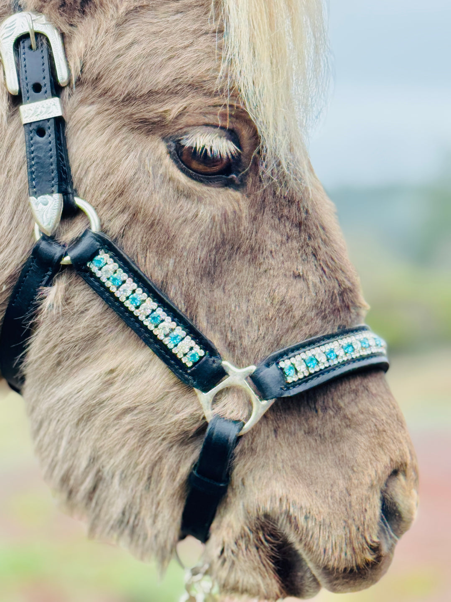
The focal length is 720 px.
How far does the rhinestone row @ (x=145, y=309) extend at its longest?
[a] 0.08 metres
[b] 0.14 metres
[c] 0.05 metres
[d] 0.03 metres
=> [a]
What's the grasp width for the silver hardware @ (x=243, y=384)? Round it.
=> 0.04 metres
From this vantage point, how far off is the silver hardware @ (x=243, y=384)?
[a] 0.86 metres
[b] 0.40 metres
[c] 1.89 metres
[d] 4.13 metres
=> [b]
